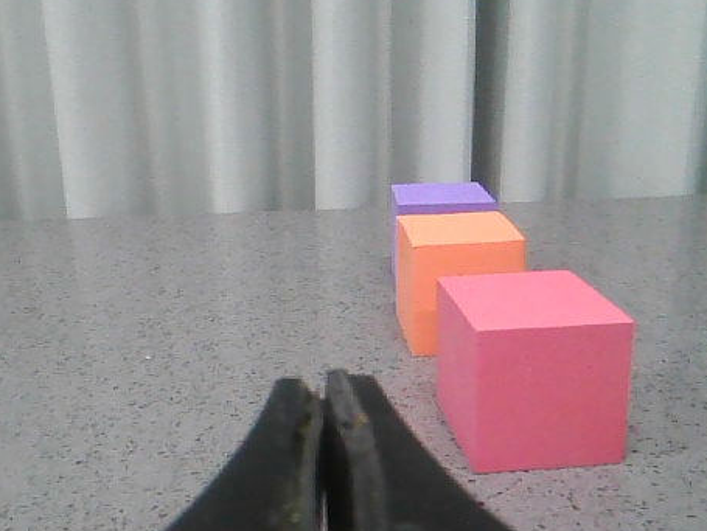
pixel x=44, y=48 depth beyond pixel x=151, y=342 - 24.4 centimetres.
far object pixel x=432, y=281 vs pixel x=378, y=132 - Pixel x=378, y=132.
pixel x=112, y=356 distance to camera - 40.8 centimetres.
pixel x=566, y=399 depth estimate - 29.4 centimetres.
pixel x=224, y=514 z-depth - 7.5 centimetres.
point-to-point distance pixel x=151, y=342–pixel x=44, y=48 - 37.7 centimetres.
